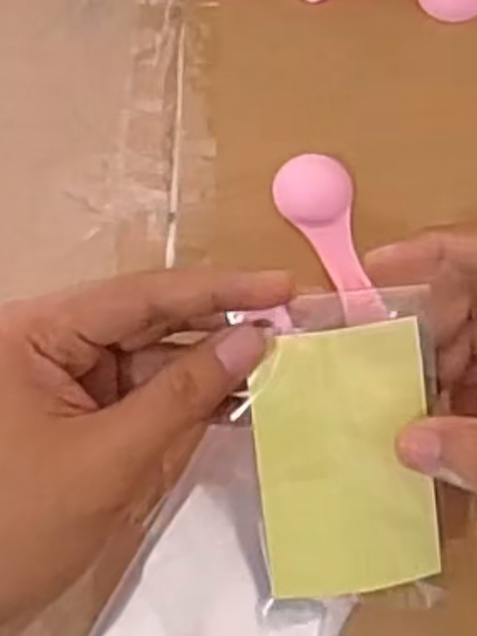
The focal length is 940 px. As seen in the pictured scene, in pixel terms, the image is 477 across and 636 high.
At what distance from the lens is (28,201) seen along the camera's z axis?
0.437 meters

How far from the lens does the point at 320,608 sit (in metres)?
0.365

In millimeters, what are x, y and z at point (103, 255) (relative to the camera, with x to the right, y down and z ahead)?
(-60, -29, 422)

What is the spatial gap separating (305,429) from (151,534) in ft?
0.268

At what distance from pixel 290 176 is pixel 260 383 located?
0.458ft

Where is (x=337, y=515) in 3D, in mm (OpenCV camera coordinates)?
(34, 66, 338)

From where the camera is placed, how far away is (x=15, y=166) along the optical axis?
445 mm

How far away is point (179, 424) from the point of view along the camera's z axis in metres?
0.303

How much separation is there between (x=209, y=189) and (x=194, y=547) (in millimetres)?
157

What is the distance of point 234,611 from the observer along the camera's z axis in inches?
14.31

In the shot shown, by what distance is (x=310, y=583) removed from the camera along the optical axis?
1.120ft

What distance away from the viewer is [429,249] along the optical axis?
31.5 cm

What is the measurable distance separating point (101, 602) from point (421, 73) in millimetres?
287

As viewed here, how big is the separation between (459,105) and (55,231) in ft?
0.685

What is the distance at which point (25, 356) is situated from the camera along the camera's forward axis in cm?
29.3

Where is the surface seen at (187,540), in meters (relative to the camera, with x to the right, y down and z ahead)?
(-0.019, 0.081, 0.372)

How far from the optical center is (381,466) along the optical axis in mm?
334

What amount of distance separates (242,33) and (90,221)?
0.135 meters
